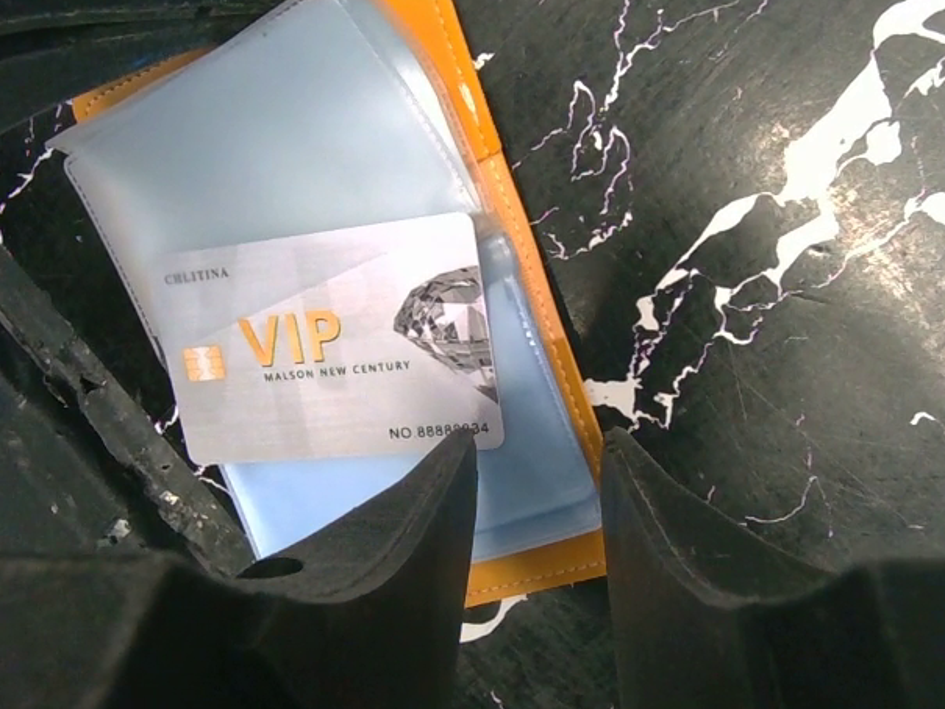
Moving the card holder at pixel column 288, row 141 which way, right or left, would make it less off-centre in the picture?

right

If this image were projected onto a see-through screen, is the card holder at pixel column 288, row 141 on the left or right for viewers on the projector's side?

left

